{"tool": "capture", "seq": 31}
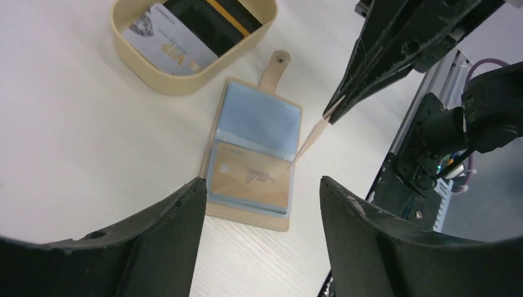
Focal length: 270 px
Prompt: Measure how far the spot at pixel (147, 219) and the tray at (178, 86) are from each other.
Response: The distance is about 7.7 inches.

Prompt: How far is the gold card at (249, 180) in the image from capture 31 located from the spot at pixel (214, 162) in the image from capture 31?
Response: That's roughly 1.6 inches.

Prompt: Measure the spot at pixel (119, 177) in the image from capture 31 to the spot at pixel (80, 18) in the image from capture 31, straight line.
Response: approx 6.5 inches

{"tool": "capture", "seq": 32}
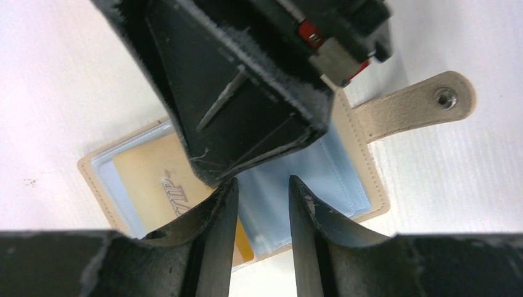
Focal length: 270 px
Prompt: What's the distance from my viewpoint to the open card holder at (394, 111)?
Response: 5.5 inches from the camera.

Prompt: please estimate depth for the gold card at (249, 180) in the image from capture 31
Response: The gold card at (249, 180) in the image from capture 31 sits about 10.9 inches away.

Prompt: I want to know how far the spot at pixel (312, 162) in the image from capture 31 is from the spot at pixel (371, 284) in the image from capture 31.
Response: They're about 10.0 inches apart.

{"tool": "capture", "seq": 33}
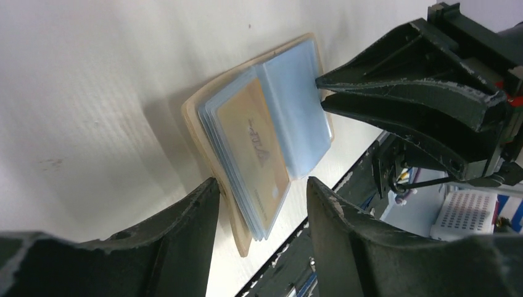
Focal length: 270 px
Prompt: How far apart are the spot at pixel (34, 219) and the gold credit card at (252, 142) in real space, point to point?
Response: Roughly 4.2 inches in a straight line.

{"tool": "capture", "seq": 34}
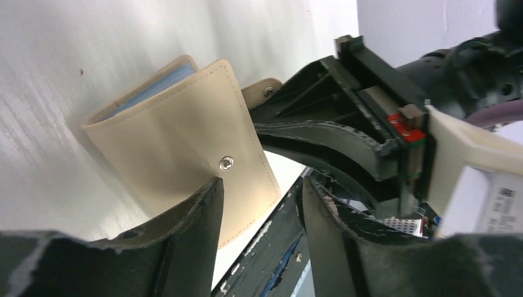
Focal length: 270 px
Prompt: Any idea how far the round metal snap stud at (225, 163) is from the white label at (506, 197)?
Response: Approximately 4.5 inches.

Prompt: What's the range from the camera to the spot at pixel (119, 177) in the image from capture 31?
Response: Somewhere near 9.2 inches.

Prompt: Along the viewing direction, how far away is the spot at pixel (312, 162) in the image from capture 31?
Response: I'd say 12.9 inches.

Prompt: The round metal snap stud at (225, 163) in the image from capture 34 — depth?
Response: Close to 5.5 inches.

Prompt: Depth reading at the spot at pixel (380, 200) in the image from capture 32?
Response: It's 6.1 inches away.

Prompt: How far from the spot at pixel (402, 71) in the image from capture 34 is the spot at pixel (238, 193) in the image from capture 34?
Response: About 4.7 inches.

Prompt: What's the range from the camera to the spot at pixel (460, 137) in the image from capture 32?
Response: About 5.7 inches from the camera.

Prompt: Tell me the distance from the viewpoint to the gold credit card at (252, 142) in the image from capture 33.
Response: Looks like 6.4 inches.

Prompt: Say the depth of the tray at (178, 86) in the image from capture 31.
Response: About 10.1 inches.

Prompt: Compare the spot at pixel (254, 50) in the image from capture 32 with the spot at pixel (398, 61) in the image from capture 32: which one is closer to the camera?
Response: That's the spot at pixel (254, 50) in the image from capture 32.

